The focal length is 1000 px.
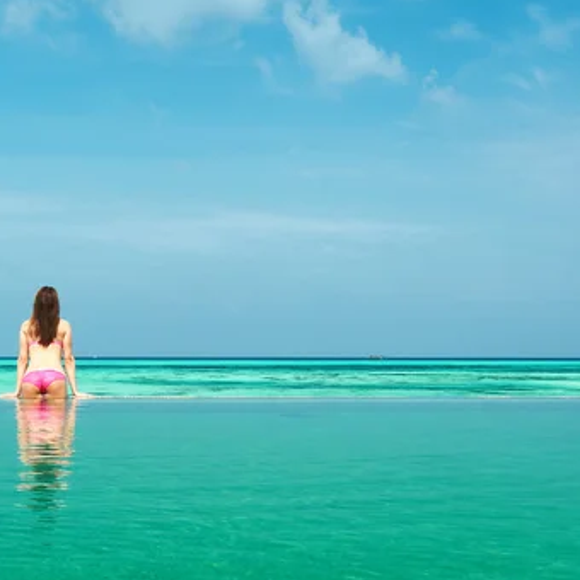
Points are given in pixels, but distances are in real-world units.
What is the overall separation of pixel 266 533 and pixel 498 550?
5.28 feet

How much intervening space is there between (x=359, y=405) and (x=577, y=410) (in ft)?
17.3

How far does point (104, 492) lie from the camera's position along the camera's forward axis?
867 cm

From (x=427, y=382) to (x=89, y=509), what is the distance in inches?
1575

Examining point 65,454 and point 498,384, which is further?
point 498,384

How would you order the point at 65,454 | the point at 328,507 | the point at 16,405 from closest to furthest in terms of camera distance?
the point at 328,507 < the point at 65,454 < the point at 16,405

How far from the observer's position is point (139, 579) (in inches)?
214

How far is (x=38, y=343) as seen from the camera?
17.5 m

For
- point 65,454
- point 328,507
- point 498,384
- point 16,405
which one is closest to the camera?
point 328,507

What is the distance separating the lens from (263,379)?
52442mm

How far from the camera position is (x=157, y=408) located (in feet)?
71.4

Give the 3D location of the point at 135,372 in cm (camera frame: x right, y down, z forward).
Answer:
(-1093, 592, 7088)

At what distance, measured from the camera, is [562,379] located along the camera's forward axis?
5411 centimetres

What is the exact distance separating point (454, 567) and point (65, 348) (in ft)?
41.0

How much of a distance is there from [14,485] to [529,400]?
20.4 metres

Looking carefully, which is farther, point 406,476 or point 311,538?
point 406,476

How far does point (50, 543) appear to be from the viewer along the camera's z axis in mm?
6368

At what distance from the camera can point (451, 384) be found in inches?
1791

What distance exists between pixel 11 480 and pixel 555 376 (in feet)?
185

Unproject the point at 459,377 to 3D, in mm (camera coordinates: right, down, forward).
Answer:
(10093, 5241, 58605)

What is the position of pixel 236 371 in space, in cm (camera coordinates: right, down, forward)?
(-409, 623, 7601)

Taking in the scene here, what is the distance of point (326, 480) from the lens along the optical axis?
970cm

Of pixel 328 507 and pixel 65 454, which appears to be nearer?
pixel 328 507
